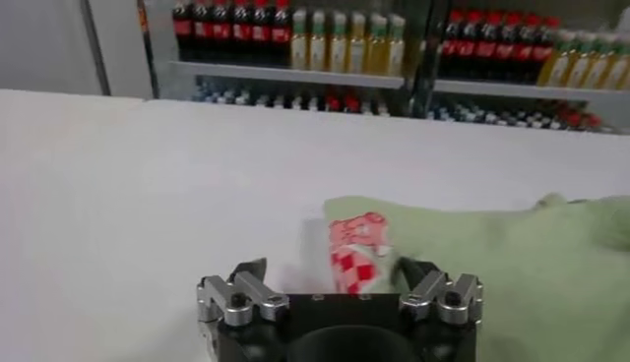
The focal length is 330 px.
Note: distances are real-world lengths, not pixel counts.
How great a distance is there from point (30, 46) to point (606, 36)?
274.6 centimetres

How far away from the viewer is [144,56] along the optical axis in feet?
5.95

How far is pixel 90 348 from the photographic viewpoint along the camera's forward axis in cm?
20.4

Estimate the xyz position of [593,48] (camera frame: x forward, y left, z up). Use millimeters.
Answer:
(1205, -1039, 514)

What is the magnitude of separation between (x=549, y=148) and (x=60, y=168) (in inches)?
26.96

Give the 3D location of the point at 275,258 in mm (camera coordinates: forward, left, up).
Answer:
(282, 35, -62)

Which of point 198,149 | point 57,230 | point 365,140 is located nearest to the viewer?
point 57,230

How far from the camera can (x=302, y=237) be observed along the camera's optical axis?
305 millimetres

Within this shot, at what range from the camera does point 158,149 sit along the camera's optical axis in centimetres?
42.5

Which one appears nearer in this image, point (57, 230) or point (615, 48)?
point (57, 230)

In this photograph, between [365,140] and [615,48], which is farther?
[615,48]

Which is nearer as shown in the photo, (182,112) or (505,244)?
(505,244)

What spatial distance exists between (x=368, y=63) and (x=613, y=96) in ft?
3.15

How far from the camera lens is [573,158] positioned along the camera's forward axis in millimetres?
492

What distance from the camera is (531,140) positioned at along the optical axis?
538mm

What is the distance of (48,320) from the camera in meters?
0.22

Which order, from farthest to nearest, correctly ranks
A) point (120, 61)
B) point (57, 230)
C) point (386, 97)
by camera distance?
point (120, 61)
point (386, 97)
point (57, 230)

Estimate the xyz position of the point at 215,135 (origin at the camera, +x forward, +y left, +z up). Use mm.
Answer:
(472, 146, 74)

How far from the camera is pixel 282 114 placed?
56.2cm

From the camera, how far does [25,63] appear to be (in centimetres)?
184.6

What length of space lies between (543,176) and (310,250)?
1.173 ft

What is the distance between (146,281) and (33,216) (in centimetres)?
14.5

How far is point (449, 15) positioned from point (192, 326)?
123.5cm
